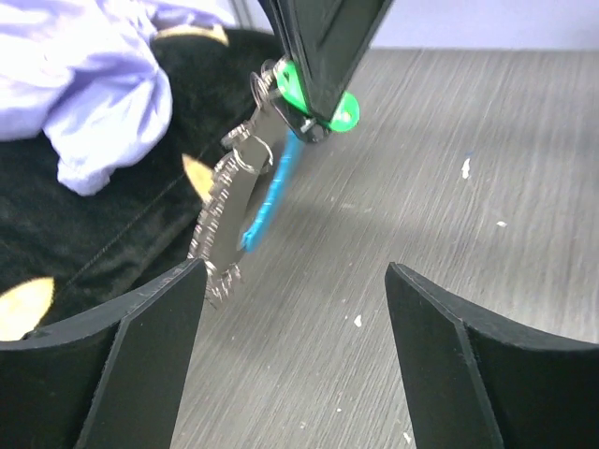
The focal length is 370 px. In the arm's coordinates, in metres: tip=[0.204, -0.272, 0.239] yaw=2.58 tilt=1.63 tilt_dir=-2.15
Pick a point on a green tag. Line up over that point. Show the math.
Green tag: at (346, 117)
Spot straight below the gripper: (367, 419)
Gap right in the image ~ 0.030 m (measured in the arm's xy plane; from this camera angle, the point appears left of the landing spot)
Gap up in the image ~ 0.087 m
Image right, in the arm's axes = (cos(yaw), sin(yaw)) = (cos(2.58), sin(2.58)) = (-0.846, 0.533)
Image up, in the arm's axes = (-sin(yaw), cos(yaw)) = (-0.533, -0.846)
Move = gap right * image right + gap up * image up = 0.030 * (-0.846, 0.533) + 0.087 * (-0.533, -0.846) = (-0.072, -0.058) m
New position = tip + move = (0.204, -0.272) + (-0.072, -0.058) = (0.132, -0.330) m
Length of the move = sqrt((-0.072)**2 + (-0.058)**2) = 0.092 m
Lined up before the move (within 0.02 m)? 0.092 >= 0.02, so no
